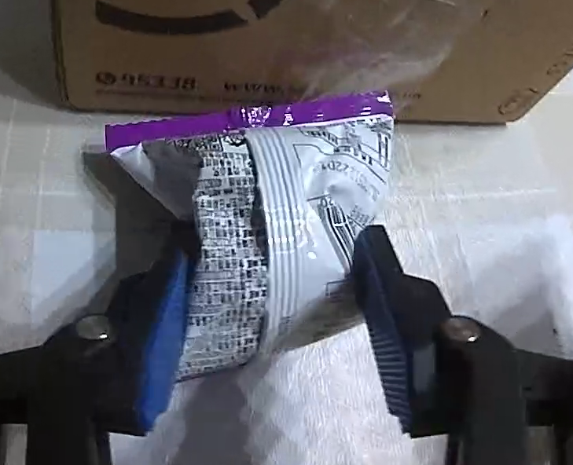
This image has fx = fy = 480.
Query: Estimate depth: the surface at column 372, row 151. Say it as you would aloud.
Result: fourteen centimetres
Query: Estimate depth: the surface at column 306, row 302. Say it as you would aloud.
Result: twelve centimetres
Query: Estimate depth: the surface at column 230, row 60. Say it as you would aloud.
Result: fifteen centimetres
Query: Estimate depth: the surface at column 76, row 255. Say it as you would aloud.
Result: fifteen centimetres
